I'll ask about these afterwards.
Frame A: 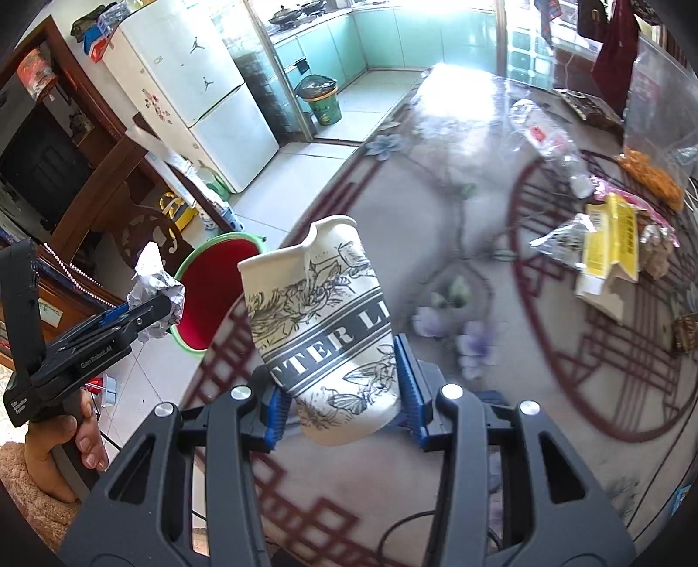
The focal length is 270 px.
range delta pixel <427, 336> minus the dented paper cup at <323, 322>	13.7cm
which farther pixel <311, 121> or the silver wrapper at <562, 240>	Pixel <311, 121>
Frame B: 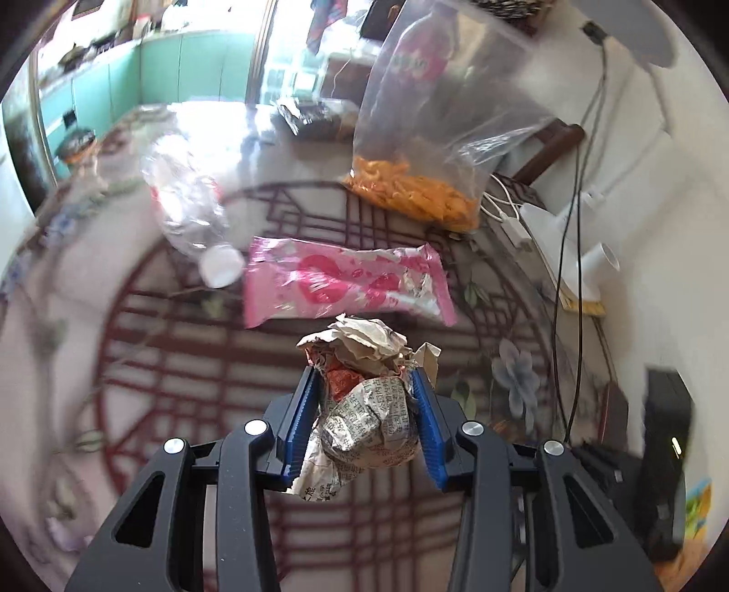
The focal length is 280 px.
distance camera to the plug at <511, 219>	37.2cm
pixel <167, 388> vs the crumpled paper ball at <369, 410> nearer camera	The crumpled paper ball at <369, 410>
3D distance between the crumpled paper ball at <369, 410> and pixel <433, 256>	17.2cm
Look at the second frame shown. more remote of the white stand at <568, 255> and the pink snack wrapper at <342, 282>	The white stand
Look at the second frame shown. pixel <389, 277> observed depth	21.5cm
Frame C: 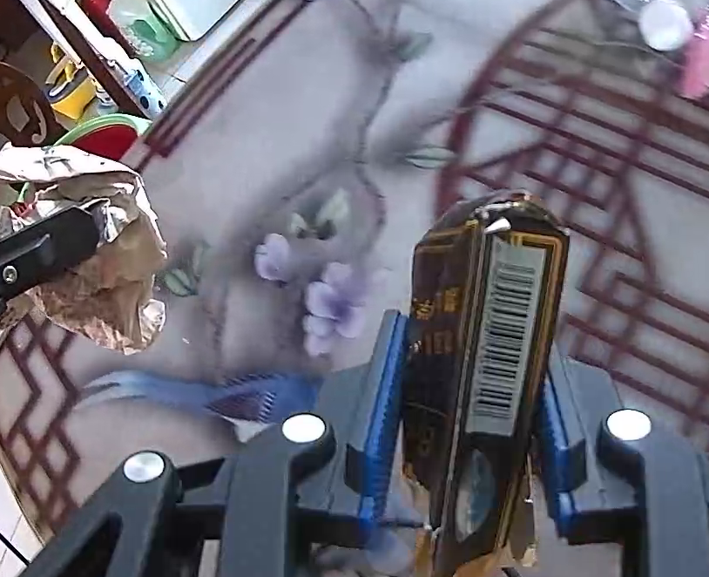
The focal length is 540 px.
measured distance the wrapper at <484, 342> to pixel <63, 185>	16.1cm
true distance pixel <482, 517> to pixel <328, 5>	41.1cm
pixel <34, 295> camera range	16.7cm
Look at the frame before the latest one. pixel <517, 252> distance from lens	36.1cm
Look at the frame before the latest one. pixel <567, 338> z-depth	30.8cm
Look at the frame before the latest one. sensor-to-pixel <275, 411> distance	8.7cm
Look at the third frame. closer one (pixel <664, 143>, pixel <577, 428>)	Pixel <577, 428>
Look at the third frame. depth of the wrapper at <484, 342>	8.6cm
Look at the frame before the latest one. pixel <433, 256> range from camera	23.5cm
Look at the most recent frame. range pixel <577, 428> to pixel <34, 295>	17.4cm
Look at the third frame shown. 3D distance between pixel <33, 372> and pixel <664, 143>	46.6cm
